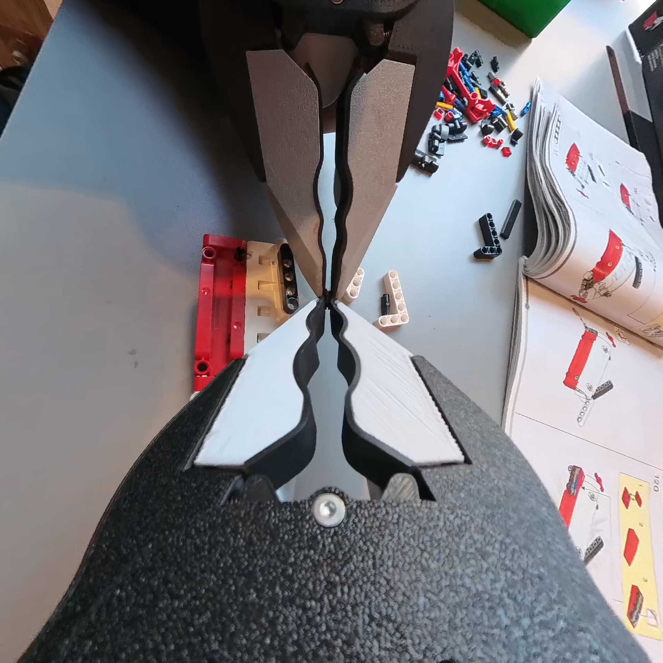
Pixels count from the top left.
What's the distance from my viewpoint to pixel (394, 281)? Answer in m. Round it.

0.19 metres.

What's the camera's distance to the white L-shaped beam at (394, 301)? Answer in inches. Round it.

7 inches.

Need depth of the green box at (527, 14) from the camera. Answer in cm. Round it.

33 centimetres.

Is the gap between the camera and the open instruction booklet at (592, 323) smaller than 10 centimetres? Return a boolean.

False

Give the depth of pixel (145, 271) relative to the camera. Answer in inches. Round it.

6 inches.

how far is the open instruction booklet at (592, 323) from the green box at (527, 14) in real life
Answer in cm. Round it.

37 centimetres.

